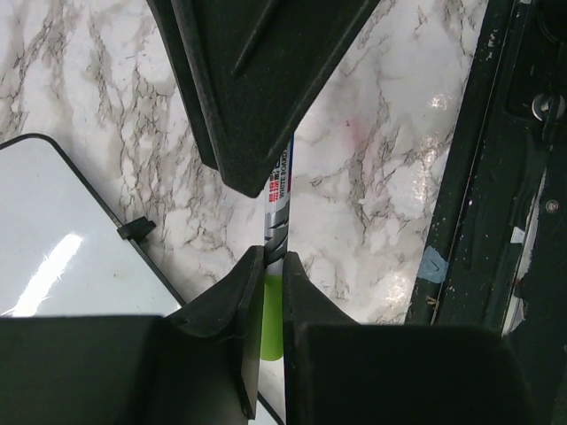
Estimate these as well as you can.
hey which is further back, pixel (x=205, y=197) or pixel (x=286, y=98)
In terms of distance to the camera, between pixel (x=205, y=197) and pixel (x=286, y=98) the larger belongs to pixel (x=205, y=197).
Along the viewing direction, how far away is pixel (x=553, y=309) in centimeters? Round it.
Along the camera's viewing axis, pixel (x=553, y=309) is 33 cm out.
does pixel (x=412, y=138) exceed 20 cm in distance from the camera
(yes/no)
yes
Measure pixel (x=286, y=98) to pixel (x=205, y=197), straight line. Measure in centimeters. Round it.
The estimated distance from pixel (x=205, y=197) to pixel (x=286, y=98) is 28 cm.
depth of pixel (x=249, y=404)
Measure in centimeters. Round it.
The distance from the camera to pixel (x=249, y=404) comes out to 11 cm.
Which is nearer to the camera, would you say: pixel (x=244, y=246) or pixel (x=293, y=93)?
Between pixel (x=293, y=93) and pixel (x=244, y=246), the nearer to the camera turns out to be pixel (x=293, y=93).
